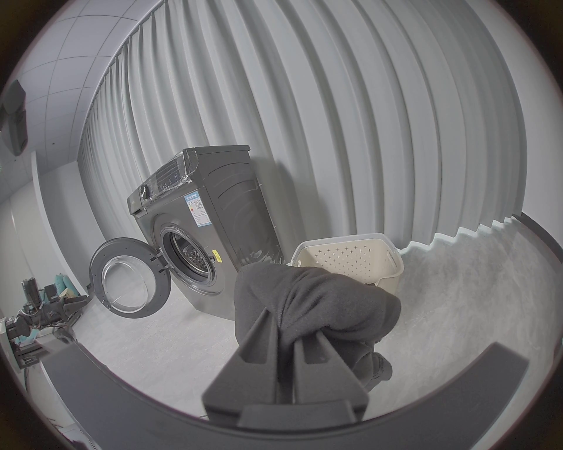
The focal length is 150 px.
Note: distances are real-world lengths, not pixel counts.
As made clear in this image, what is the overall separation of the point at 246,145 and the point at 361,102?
0.629 metres

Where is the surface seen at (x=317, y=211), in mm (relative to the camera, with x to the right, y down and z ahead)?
(223, -85, 960)

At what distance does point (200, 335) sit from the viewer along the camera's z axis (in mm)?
722

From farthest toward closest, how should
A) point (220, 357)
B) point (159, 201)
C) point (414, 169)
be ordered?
point (414, 169) → point (220, 357) → point (159, 201)

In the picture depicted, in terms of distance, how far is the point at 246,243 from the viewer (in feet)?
1.968

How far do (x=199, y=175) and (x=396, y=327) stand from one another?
95.8 cm

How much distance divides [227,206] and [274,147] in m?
0.528

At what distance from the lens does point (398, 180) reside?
711 millimetres

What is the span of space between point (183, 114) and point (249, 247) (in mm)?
1032

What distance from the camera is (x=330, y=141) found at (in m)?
0.705

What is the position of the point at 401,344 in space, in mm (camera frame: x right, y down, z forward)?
(479, 486, 411)

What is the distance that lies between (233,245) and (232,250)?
0.062 ft

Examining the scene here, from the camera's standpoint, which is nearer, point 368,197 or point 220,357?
point 220,357

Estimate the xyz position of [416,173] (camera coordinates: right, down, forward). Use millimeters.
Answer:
(786, -301, 690)

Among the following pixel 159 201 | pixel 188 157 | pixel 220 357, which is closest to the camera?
pixel 188 157

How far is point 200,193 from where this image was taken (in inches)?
16.37

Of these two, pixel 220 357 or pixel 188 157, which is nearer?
pixel 188 157

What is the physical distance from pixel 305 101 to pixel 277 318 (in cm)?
94.3

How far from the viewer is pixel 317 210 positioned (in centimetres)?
95.8

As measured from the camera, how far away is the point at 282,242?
1.041 meters

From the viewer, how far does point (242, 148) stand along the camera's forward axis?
2.181 feet

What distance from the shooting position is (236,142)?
0.876 m
